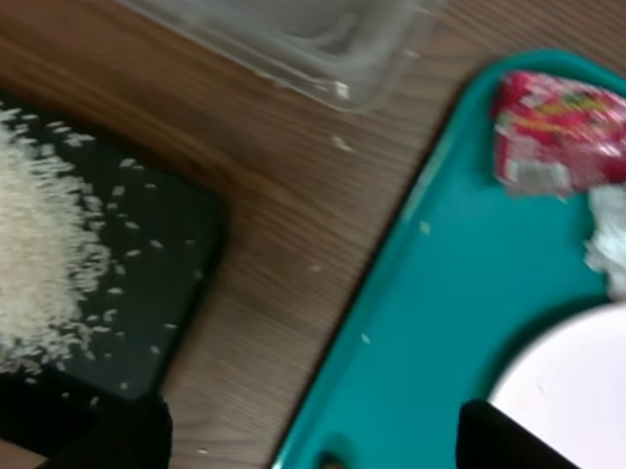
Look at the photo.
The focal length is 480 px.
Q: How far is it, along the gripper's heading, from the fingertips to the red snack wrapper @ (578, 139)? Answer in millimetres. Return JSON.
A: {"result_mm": 188}
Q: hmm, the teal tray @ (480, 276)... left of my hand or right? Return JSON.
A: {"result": "right"}
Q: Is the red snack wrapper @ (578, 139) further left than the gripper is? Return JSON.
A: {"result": false}
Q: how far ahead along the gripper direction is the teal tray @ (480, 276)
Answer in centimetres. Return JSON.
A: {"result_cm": 18.7}
